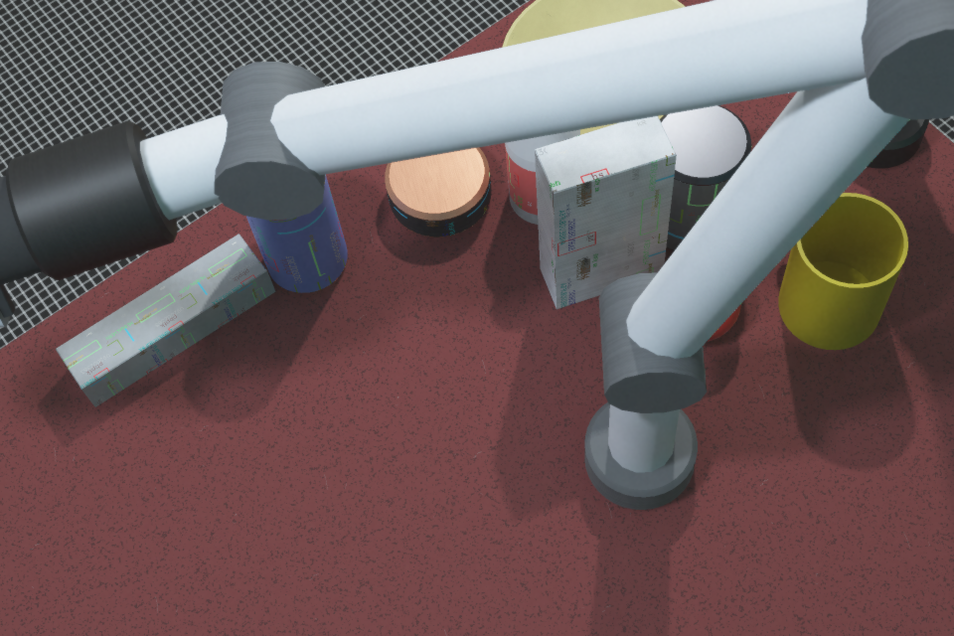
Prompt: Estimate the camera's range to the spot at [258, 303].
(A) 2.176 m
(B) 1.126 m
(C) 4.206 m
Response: (B) 1.126 m

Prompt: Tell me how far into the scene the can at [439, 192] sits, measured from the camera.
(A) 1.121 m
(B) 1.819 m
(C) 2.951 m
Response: (A) 1.121 m

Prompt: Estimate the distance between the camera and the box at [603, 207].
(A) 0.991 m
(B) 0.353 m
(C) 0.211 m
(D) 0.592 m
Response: (A) 0.991 m

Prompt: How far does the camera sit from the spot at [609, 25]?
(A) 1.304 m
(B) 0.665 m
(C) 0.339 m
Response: (B) 0.665 m

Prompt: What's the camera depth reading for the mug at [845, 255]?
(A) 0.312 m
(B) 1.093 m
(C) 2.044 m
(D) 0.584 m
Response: (B) 1.093 m

